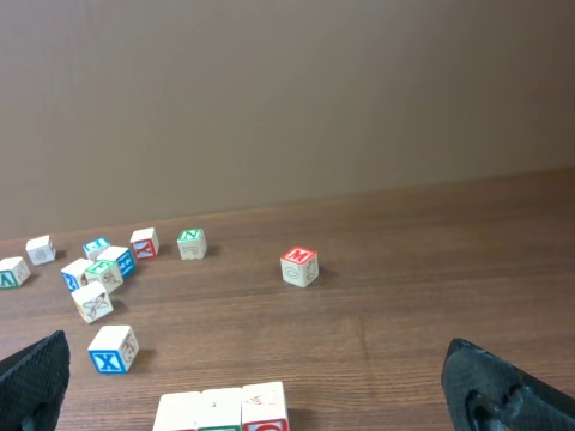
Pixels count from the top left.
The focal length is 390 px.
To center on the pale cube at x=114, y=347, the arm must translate left.
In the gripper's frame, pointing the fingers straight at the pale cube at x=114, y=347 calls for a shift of 12.5cm to the left and 17.5cm down.
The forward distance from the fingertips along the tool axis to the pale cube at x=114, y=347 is 18.6cm.
